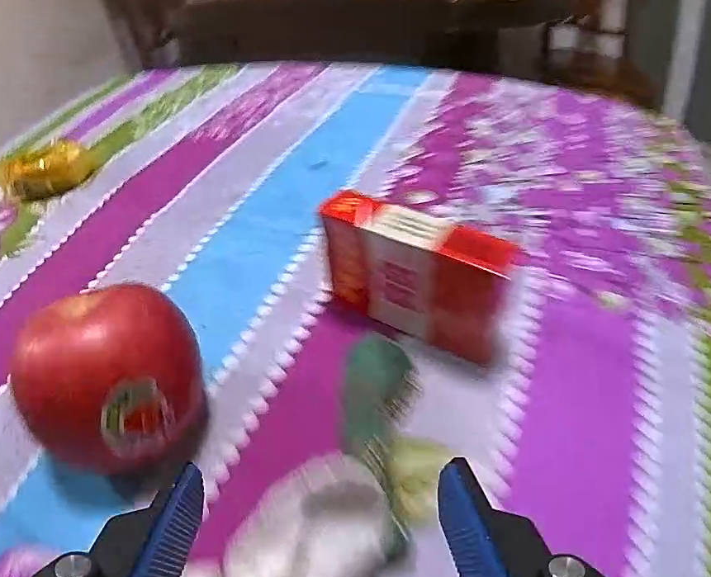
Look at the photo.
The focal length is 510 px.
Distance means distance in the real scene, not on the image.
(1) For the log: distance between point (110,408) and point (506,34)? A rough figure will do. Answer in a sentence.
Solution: It's about 77 in.
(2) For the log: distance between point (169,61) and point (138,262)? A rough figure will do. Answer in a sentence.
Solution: It's about 71 in.
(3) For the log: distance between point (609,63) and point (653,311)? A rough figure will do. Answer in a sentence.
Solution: It's about 73 in.
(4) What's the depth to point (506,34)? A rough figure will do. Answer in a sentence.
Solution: It's 67 in away.
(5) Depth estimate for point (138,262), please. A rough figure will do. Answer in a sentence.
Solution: It's roughly 12 in from the lens.
